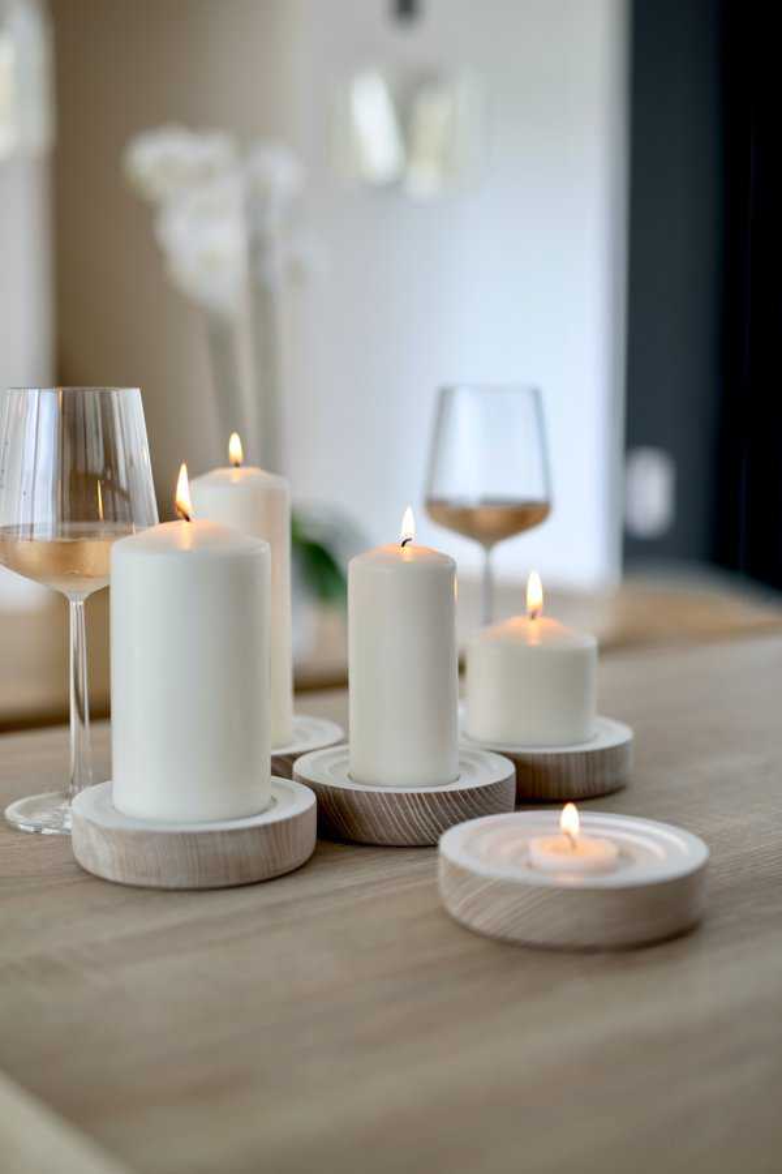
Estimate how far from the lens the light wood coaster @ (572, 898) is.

35.0 in

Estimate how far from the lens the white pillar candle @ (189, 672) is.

37.4 in

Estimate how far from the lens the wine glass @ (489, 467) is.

54.4 in

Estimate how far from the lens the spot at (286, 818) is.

38.2 in

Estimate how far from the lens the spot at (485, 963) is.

34.7 in

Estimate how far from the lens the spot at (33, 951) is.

35.1 in

